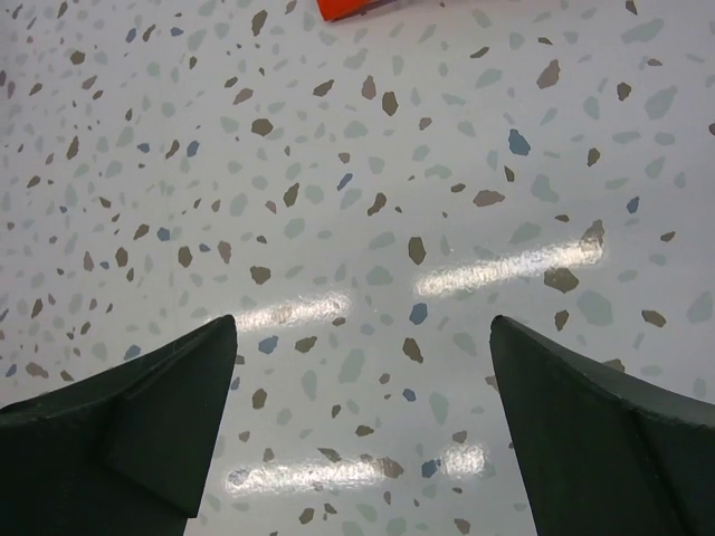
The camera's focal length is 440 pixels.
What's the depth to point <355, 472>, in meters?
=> Its depth is about 0.308 meters.
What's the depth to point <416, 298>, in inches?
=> Roughly 12.3 inches from the viewpoint.
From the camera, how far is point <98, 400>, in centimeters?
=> It's 7.8 centimeters away.
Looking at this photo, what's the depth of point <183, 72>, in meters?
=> About 0.409 meters.
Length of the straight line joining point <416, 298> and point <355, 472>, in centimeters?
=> They're about 13.0 centimeters apart.
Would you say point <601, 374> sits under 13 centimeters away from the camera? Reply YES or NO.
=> YES
